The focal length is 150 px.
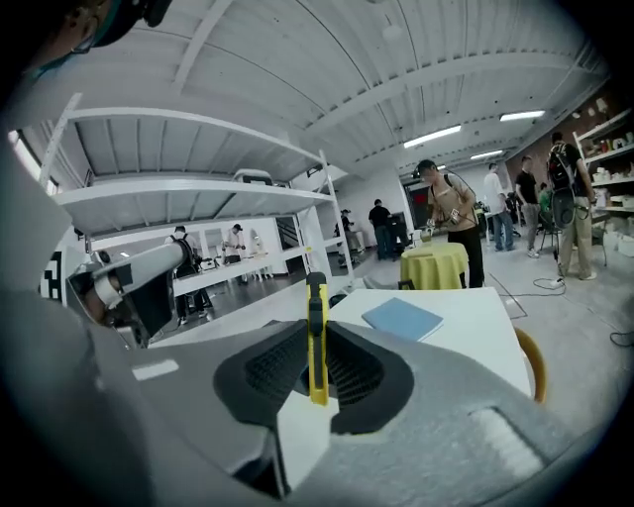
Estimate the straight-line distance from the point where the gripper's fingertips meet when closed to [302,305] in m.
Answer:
1.01

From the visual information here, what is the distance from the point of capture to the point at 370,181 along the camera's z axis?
14.624ft

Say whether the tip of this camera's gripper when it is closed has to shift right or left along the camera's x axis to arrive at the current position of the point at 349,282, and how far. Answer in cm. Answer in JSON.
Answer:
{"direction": "right", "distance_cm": 32.0}

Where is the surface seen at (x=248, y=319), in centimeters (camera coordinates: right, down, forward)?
(-47.9, 49.4, 92.3)

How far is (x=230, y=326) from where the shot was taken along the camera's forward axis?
0.84 m

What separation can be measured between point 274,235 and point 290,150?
2842mm

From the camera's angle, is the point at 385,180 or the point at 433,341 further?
the point at 385,180

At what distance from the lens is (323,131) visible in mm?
1980

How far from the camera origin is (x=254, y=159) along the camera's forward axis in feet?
3.62

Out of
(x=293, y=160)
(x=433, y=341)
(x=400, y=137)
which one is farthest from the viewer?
(x=400, y=137)

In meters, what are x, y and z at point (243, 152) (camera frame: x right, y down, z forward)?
(-0.570, -0.734, 0.965)

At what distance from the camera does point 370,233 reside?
15.942 ft

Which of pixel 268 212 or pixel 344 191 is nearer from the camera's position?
pixel 268 212

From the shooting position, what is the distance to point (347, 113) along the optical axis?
65.37 inches

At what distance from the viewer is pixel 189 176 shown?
3.017 feet

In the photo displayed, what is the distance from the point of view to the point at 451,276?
37.52 inches

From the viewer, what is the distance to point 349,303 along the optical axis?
0.60m

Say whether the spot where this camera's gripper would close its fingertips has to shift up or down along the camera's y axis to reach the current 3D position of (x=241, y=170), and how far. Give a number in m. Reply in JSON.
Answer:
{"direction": "up", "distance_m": 0.591}

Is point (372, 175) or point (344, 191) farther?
point (344, 191)

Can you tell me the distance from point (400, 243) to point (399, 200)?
1.58m

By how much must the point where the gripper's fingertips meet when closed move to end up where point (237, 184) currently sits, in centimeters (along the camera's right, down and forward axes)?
(-40.8, -38.3, 57.9)

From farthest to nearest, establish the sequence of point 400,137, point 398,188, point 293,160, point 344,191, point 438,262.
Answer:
point 344,191
point 398,188
point 400,137
point 293,160
point 438,262

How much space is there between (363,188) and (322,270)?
3873 mm

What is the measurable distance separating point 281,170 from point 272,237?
2.56 meters

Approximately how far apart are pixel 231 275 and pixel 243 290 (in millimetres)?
3385

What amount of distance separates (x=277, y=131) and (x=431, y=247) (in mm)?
2342

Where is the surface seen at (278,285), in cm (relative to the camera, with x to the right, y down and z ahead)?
(-87.7, 85.5, 328.7)
